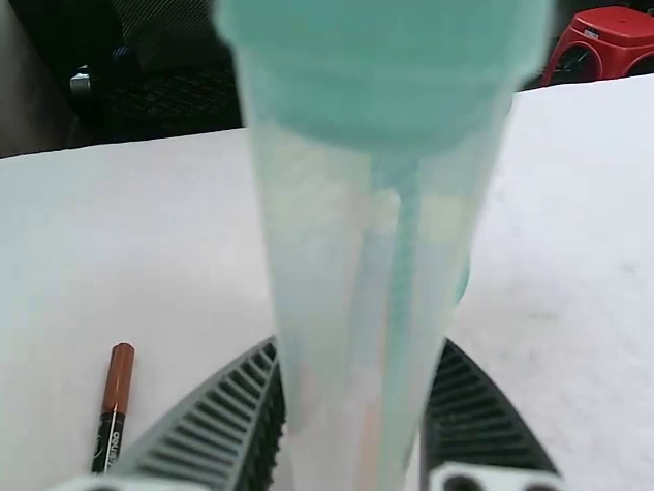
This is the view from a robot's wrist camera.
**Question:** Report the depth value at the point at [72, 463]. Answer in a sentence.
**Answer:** The distance between the lens and the point at [72, 463] is 20.7 centimeters.

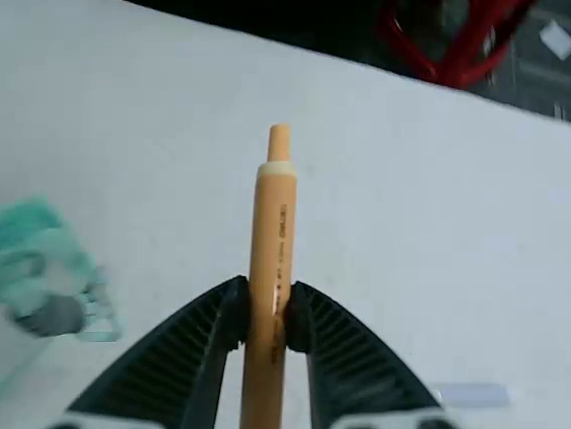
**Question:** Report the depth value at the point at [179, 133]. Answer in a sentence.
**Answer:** The distance between the lens and the point at [179, 133] is 39.1 centimeters.

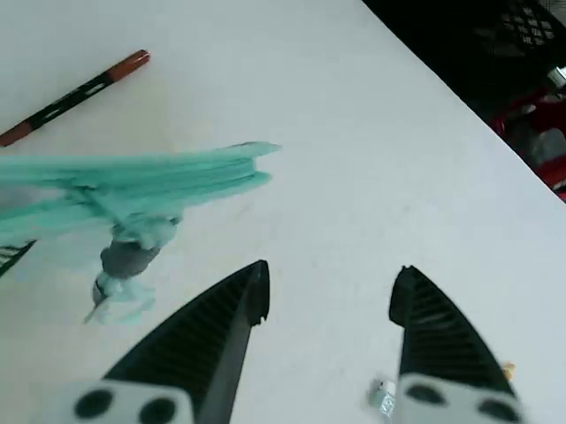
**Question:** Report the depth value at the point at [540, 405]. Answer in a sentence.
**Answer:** The distance between the lens and the point at [540, 405] is 38.8 centimeters.

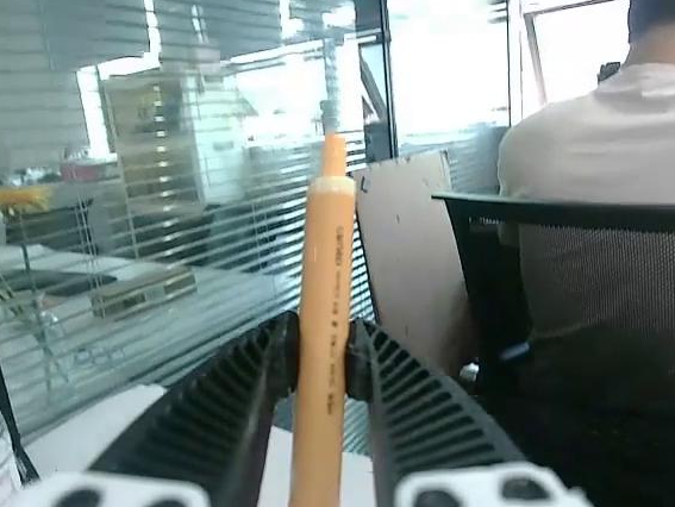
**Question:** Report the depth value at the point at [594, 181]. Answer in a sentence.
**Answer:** The distance between the lens and the point at [594, 181] is 71.0 centimeters.

